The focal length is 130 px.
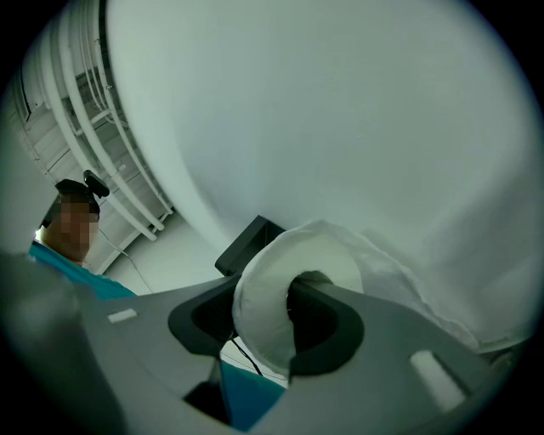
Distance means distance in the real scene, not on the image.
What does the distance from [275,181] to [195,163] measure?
0.208 metres

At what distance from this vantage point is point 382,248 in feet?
0.373

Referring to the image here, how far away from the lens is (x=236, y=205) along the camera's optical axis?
24.8cm

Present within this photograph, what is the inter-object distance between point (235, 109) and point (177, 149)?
25.2 centimetres

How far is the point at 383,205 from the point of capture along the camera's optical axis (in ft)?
0.293

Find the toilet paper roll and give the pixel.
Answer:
(259, 308)

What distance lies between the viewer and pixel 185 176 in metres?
0.332

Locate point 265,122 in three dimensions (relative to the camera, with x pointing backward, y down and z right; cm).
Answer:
(-10.6, -8.6, -0.6)

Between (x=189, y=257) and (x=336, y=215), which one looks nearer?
(x=336, y=215)

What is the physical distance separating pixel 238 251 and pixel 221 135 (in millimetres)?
161

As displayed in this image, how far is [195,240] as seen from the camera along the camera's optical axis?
1.260 m

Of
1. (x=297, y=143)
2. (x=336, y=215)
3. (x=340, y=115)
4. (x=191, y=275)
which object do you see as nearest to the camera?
(x=340, y=115)

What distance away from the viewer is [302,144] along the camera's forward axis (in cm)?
10.0

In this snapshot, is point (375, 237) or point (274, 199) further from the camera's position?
point (274, 199)

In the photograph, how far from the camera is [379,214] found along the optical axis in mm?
96

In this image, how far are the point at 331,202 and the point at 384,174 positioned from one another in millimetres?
55

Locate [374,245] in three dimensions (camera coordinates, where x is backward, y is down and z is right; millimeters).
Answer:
(-116, 34, 111)

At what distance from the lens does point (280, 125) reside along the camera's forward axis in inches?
3.93
